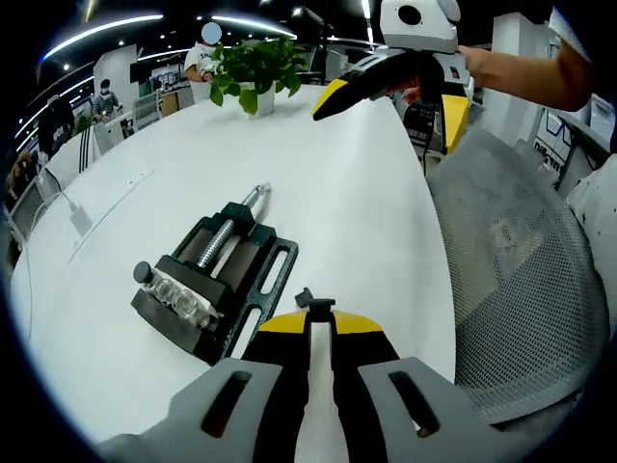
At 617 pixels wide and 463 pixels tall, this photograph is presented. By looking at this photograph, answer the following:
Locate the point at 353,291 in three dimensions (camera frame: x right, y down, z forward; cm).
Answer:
(3.6, 6.6, 19.2)

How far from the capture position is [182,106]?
10.885 feet

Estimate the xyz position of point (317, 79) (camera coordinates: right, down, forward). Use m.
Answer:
(0.012, -1.413, 1.612)

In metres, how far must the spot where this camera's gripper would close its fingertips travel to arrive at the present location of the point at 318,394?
0.07

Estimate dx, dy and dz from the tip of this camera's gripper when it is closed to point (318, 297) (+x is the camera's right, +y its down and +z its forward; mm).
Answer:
(-1, 10, 70)

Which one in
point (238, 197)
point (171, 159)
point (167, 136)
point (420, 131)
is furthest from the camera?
point (420, 131)

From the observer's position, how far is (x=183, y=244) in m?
0.21

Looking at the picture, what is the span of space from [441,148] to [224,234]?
9.940 feet

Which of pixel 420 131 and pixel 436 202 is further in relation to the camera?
pixel 420 131

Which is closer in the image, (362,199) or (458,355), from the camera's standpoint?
(458,355)

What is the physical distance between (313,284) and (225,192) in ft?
0.67

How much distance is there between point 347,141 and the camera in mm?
476

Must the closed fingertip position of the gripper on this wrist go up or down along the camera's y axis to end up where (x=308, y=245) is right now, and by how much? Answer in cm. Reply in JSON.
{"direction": "up", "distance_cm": 3.6}

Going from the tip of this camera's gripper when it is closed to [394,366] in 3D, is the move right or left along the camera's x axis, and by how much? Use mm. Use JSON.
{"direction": "right", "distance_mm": 24}

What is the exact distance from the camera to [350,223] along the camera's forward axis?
0.26m

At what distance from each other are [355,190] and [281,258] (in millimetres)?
170

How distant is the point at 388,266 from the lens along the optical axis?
0.22m

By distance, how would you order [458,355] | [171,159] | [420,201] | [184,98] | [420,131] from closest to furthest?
[458,355] < [420,201] < [171,159] < [420,131] < [184,98]

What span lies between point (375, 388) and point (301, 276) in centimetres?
16.1

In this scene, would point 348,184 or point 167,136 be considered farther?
point 167,136

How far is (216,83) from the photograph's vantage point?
0.49 m

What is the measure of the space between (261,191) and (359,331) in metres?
0.21

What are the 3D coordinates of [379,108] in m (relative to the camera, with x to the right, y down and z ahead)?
(0.332, -0.617, 0.913)

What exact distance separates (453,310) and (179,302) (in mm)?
262

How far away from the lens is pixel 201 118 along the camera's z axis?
662mm

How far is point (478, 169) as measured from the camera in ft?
0.80

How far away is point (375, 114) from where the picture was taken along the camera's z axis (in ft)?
2.54
